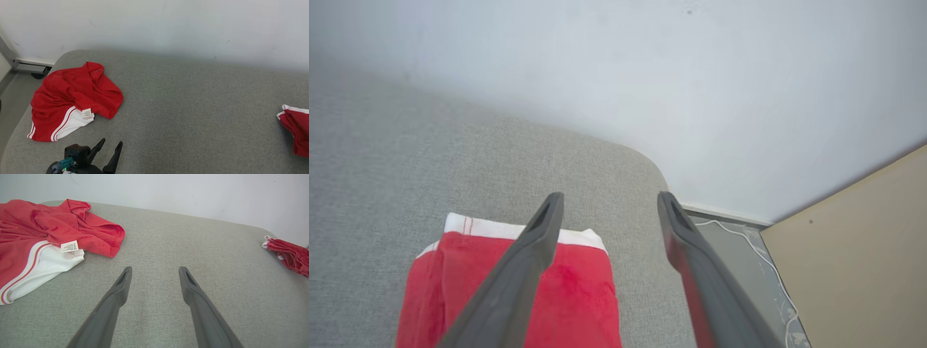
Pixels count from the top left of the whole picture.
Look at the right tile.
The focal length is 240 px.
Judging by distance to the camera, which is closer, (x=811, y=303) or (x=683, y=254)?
(x=683, y=254)

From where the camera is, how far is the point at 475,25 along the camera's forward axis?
34.5 centimetres

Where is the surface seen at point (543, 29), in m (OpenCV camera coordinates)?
(-0.112, -0.221, 0.360)

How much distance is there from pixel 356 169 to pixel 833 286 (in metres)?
1.210

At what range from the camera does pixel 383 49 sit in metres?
0.353

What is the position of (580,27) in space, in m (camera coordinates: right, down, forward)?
(-0.055, -0.225, 0.363)

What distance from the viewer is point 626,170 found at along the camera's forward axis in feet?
1.248

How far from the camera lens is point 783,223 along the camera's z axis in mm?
995

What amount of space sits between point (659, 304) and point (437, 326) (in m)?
0.214

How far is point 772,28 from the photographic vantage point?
391 mm

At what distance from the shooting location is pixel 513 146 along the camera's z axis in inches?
11.60

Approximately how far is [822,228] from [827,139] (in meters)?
0.411

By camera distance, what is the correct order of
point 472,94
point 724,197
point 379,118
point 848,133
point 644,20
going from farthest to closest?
point 724,197 > point 848,133 > point 472,94 > point 644,20 > point 379,118

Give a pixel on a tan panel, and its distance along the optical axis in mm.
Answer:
(864, 251), 722 mm

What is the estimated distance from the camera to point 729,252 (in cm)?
94.6

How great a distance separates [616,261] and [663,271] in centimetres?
6.9

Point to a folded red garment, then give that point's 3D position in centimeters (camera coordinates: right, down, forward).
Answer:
(584, 300), at (-2.7, 10.9, 20.0)

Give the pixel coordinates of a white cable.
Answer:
[742,232]

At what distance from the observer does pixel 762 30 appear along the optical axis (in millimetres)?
392

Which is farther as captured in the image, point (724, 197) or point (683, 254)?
point (724, 197)
